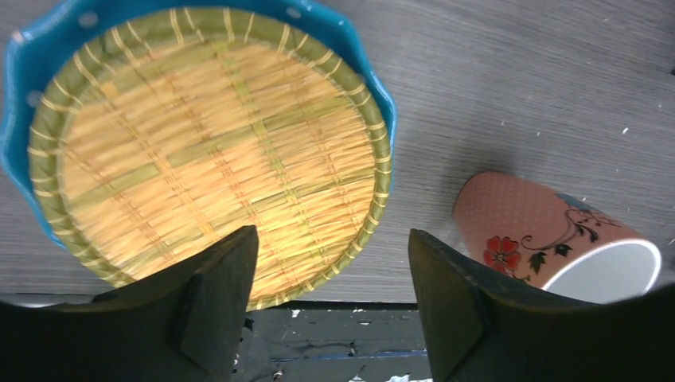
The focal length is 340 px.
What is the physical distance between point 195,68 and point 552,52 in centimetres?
21.5

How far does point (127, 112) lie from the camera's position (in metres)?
0.159

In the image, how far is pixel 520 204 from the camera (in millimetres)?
206

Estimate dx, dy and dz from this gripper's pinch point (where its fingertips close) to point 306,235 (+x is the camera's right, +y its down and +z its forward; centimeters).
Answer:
(-1.7, 0.9, 6.9)

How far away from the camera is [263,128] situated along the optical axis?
181 mm

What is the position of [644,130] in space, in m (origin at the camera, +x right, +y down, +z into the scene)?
(0.245, -0.049, 0.272)

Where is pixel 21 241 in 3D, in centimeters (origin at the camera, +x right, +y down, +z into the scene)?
(-19.0, 3.0, 20.4)

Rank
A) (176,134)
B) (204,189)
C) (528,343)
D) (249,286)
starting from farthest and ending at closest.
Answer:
(204,189) > (176,134) > (249,286) > (528,343)

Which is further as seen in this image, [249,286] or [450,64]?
[450,64]

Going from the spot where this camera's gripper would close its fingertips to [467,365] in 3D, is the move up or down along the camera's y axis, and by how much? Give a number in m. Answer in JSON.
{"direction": "down", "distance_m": 0.024}

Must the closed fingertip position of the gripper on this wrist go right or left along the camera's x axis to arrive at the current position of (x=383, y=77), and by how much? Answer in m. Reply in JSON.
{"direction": "right", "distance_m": 0.030}

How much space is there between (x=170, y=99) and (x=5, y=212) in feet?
0.417

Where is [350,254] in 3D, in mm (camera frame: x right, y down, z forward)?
(8, 40, 223)

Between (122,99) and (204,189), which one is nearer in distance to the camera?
(122,99)

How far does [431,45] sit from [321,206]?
11.5 cm

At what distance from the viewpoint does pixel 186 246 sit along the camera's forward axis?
20.4cm

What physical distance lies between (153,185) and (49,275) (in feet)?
0.362

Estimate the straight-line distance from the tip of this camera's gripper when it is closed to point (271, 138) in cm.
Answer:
6.8

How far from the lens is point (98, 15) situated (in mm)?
141

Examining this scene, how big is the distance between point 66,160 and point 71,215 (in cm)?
3.1

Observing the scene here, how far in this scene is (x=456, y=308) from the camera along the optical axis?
89 millimetres

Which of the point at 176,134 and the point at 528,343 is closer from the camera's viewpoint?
the point at 528,343

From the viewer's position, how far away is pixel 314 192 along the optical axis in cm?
20.6

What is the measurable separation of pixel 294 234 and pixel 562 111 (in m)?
0.208

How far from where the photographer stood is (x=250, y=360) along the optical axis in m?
0.299

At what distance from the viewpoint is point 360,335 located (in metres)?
0.319

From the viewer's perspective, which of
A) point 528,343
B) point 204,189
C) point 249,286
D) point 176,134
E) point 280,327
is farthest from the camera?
point 280,327
